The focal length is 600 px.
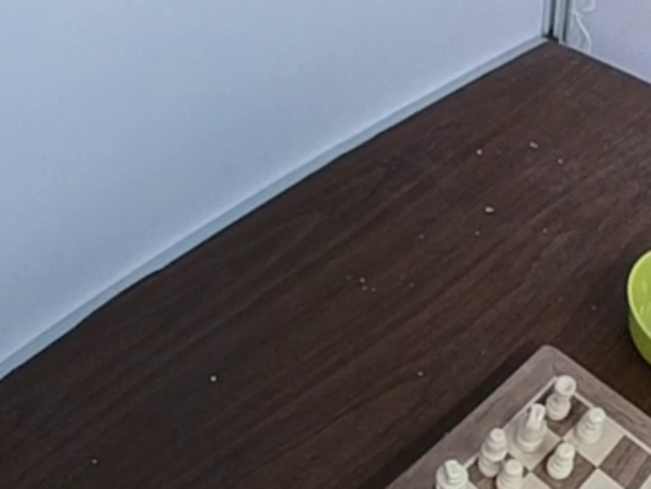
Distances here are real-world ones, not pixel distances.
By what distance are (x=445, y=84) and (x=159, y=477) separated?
54.6 centimetres

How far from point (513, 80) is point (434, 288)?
339 mm

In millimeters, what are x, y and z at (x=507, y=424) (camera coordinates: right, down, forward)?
(115, 113, 355)

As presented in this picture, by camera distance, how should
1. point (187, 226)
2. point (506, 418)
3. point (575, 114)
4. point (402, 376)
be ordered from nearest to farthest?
point (506, 418)
point (402, 376)
point (187, 226)
point (575, 114)

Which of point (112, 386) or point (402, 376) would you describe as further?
point (112, 386)

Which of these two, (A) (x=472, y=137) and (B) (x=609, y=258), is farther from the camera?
(A) (x=472, y=137)

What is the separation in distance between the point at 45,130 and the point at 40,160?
2.5 cm

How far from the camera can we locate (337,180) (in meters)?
0.58

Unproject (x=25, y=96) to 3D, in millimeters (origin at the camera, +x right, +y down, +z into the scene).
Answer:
(-229, -114, 411)

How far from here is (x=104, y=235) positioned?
0.52 metres

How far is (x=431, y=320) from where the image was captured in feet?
1.48

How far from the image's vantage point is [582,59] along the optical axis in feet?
2.29

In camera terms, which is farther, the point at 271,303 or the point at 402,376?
the point at 271,303

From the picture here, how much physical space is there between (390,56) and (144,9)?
0.940 feet

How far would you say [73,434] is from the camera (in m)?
0.42

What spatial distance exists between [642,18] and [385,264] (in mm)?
515

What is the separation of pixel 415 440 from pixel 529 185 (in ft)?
0.92

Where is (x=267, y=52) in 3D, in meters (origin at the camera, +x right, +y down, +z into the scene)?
(-0.054, -0.177, 0.533)

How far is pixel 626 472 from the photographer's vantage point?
0.32 metres

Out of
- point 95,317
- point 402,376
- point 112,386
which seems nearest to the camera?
point 402,376

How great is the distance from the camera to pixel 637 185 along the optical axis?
524mm

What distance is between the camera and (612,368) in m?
0.39

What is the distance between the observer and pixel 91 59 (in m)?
0.43
